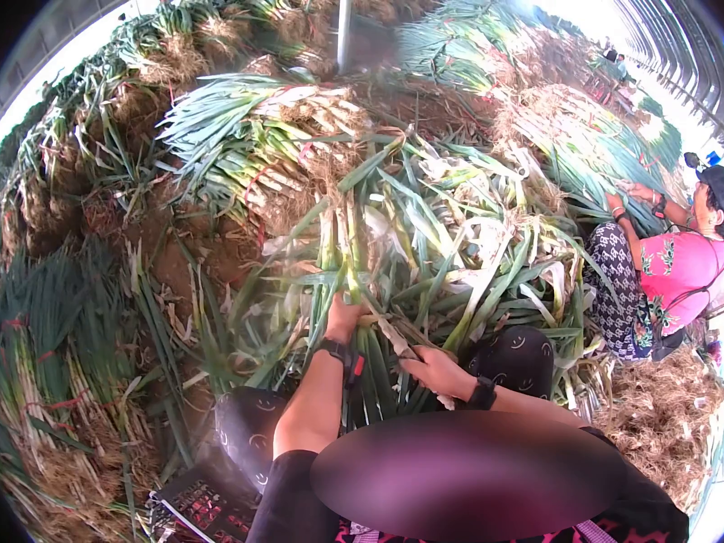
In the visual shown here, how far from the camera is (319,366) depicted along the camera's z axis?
16.47 inches

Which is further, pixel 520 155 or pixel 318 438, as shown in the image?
pixel 520 155

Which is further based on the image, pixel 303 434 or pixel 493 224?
pixel 493 224

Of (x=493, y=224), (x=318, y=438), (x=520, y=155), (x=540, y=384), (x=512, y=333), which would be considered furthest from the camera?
(x=520, y=155)

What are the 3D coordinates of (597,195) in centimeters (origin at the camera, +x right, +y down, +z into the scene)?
(91.2, -31.9, 76.9)

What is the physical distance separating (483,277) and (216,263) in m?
0.828

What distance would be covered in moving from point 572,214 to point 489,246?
614mm

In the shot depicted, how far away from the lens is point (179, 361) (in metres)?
0.743

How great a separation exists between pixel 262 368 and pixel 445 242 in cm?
56.8

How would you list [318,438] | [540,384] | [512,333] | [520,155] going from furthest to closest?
[520,155] → [512,333] → [540,384] → [318,438]

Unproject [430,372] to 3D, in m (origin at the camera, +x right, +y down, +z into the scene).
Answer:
(0.106, 0.155, 0.401)

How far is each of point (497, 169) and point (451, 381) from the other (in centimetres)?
61.5

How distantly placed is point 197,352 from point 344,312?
56.3cm

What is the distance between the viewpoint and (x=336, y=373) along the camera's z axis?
418 millimetres

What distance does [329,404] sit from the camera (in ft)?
1.199

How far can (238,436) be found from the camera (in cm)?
30.5

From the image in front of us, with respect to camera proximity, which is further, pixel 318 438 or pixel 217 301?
pixel 217 301

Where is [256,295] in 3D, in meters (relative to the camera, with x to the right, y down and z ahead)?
(-0.326, 0.069, 0.811)

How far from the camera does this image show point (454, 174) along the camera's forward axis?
753 millimetres

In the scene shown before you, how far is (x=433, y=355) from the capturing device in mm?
417

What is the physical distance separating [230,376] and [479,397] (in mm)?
679

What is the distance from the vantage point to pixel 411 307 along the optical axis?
2.212 ft

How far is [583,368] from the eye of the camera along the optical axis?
829mm
